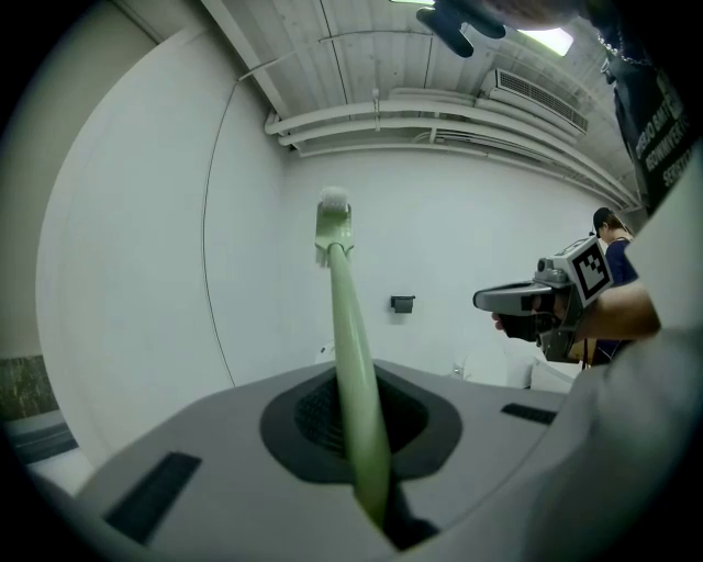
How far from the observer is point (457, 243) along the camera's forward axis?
1.315 meters

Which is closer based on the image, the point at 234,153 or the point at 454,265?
the point at 234,153

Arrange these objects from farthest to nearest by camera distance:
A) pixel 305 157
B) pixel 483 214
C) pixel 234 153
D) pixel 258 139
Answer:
pixel 305 157
pixel 483 214
pixel 258 139
pixel 234 153

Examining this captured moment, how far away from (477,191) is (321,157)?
1633 millimetres

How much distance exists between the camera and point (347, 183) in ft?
4.732

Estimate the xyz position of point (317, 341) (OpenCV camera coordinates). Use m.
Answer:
(-0.320, 0.542, 1.418)

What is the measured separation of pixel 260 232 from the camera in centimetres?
122.2

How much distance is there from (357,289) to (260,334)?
0.871 meters

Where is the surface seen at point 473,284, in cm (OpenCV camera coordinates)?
(106.6, 2.9, 128.4)

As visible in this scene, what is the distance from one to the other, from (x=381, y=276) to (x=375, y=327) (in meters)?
0.443

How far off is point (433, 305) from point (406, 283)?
298 mm

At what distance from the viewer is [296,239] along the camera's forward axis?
1.475 m

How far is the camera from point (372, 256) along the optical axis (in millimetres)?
1393

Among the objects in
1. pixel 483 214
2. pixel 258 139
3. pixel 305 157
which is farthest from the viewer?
pixel 305 157

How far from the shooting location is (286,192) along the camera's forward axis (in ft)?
4.950

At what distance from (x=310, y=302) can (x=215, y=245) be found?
0.867 metres

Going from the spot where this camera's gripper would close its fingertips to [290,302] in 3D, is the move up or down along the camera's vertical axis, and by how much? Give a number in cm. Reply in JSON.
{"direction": "down", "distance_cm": 13.8}

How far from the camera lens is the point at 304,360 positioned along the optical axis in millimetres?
1422

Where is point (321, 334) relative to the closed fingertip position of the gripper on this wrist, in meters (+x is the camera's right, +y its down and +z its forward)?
(-0.296, 0.415, 1.308)

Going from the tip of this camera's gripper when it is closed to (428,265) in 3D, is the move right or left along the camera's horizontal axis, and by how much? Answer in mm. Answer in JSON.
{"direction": "right", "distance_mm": 634}

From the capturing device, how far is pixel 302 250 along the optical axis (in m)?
1.464

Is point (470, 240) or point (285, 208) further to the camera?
point (285, 208)

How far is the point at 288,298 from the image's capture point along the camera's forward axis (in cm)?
146.1

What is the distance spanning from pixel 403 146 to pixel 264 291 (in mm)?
1917

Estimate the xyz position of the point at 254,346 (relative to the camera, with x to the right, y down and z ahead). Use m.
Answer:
(-0.745, 0.487, 1.089)

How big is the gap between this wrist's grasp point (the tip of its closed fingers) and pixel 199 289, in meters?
0.998

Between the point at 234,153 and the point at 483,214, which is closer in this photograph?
the point at 234,153
